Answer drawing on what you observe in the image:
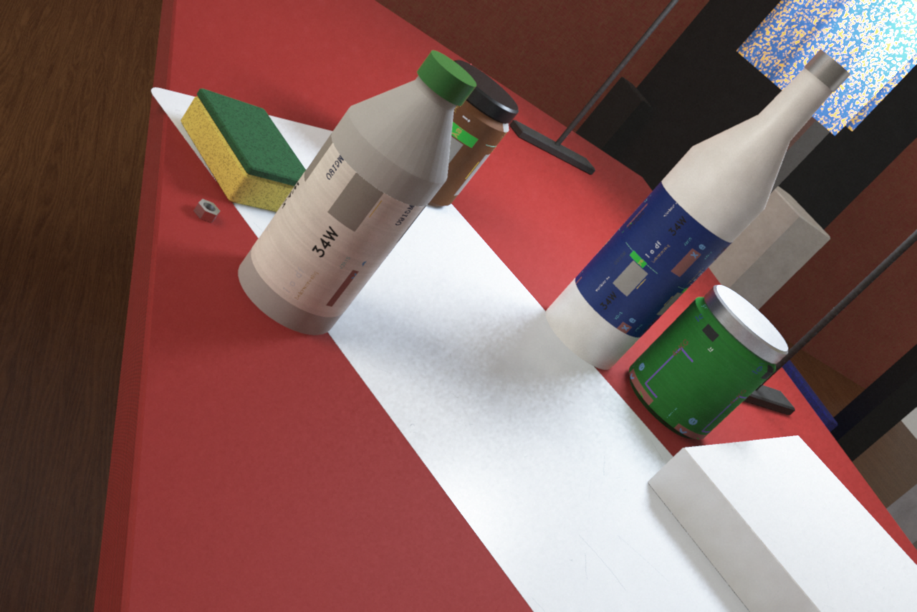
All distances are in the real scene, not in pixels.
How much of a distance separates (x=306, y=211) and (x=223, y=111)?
0.529 feet

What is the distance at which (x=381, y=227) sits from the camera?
1.665ft

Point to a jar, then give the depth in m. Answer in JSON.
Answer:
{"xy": [706, 362], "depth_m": 0.761}

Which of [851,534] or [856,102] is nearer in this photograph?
[851,534]

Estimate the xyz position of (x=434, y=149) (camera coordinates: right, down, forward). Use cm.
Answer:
(-1.3, -8.3, 49.6)

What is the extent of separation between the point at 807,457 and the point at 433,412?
434mm

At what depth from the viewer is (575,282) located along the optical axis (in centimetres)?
79.3

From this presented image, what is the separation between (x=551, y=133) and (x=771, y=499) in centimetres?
81.3

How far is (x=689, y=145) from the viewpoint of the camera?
3.07 metres

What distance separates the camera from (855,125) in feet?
3.29

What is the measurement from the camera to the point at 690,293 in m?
1.20

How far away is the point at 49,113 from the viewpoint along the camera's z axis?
6.610 ft

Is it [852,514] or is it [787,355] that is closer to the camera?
[852,514]

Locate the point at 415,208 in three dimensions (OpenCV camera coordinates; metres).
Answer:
(-0.024, -0.053, 0.511)

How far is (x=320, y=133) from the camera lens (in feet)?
2.61

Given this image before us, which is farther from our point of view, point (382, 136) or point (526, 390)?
point (526, 390)

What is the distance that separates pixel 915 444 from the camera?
16.600ft

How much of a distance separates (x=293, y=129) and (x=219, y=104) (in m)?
0.14
